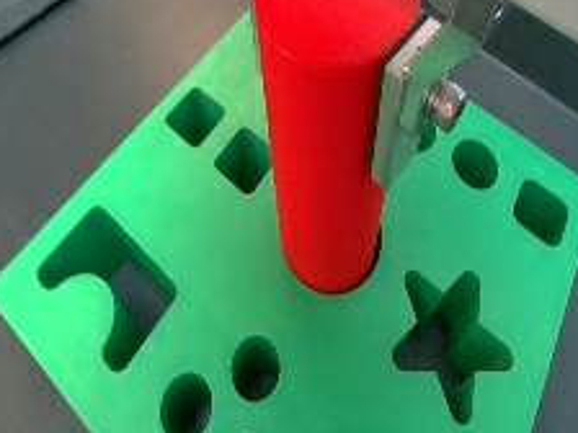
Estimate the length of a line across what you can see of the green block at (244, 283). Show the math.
True span ≈ 24.0 cm
Opposite edges: (61, 213), (541, 396)
Apparent span = √((541 - 61)² + (396 - 213)²) = 514 px
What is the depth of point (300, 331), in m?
0.186
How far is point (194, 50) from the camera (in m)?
0.320
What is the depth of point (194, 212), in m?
0.208
